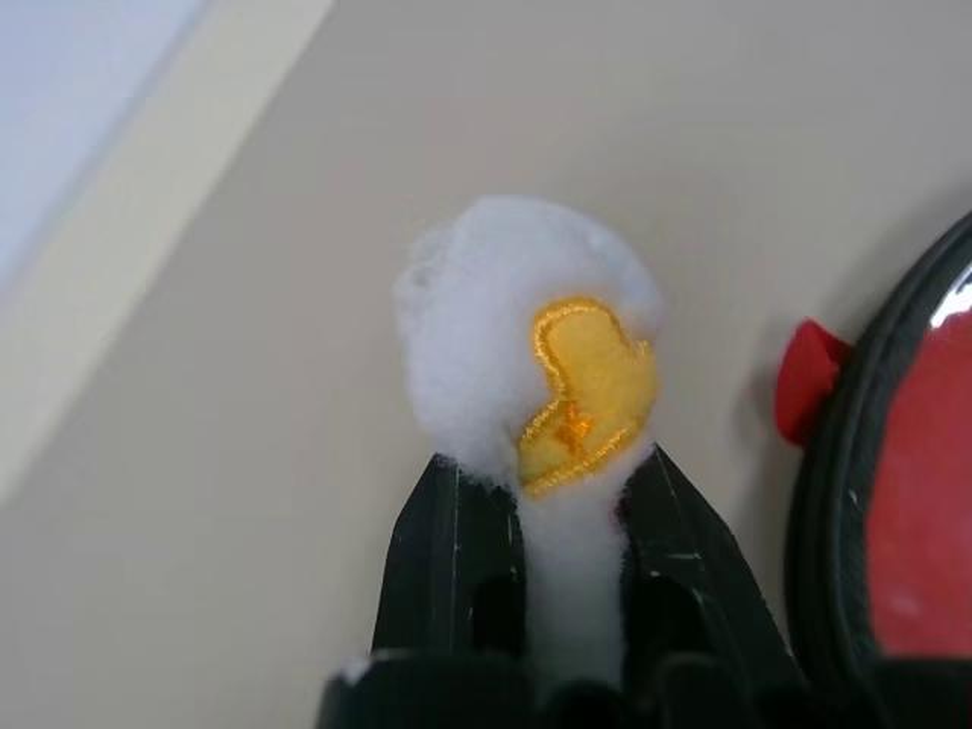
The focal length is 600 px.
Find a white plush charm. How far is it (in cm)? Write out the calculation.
Location: (532, 310)
Edge pixels: (435, 443), (653, 443)
Size in pixels = 653 - 435 = 218 px
Physical size ≈ 2.8 cm
Depth = focal length * physical size / size in pixels = 600 * 2.8 / 218 = 7.7 cm
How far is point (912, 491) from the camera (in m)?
0.118
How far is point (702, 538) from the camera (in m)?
0.067
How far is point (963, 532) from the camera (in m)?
0.112
